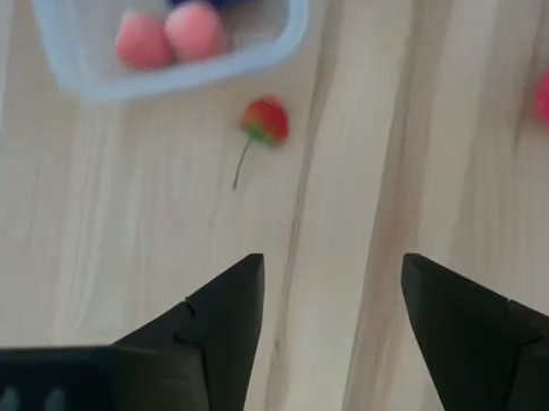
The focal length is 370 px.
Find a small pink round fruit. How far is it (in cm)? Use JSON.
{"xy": [193, 27], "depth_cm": 18.6}
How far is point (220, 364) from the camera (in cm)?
6.7
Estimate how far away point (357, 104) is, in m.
0.213
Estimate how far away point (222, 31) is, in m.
0.196
